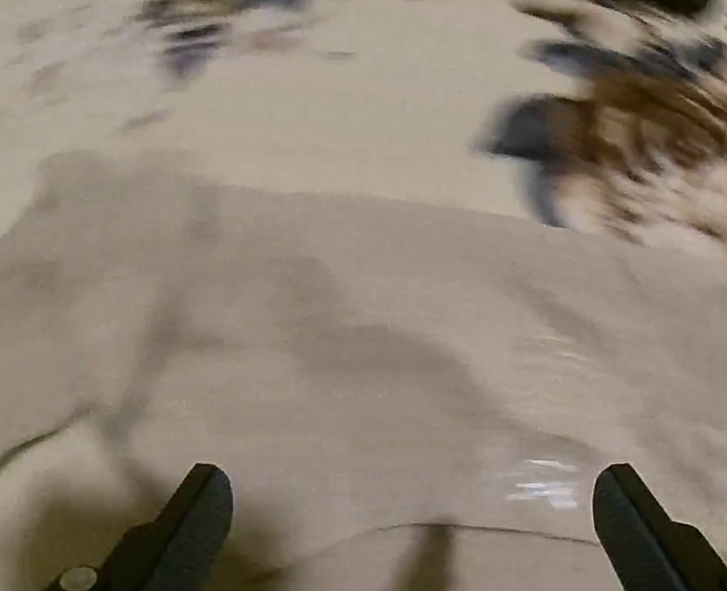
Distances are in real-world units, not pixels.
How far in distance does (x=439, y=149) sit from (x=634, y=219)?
0.093m

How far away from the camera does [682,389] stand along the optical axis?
0.177m

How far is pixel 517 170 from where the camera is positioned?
0.225 meters

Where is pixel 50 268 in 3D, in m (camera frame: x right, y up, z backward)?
(-0.135, 0.013, -0.199)

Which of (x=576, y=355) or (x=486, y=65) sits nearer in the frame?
(x=576, y=355)

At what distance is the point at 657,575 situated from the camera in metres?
0.072

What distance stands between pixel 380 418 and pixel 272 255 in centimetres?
7.3

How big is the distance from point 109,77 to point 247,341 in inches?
7.28

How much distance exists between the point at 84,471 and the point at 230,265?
9.9 centimetres

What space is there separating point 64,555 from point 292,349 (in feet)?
0.419

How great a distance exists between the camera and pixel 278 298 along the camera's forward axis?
0.188 m

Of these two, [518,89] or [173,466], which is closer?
[173,466]

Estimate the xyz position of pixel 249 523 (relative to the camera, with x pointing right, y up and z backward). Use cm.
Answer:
(-4.0, -7.7, -16.5)

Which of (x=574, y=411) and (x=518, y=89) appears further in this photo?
(x=518, y=89)

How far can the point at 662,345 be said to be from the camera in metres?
0.183

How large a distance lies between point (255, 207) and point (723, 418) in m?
0.208

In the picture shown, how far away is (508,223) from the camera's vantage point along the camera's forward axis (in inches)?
7.99

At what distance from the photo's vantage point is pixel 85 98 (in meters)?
0.247

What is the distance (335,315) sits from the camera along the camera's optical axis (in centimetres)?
18.5

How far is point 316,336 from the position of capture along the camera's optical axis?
18.3 centimetres

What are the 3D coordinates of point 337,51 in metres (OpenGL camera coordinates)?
(-0.015, 0.126, -0.254)
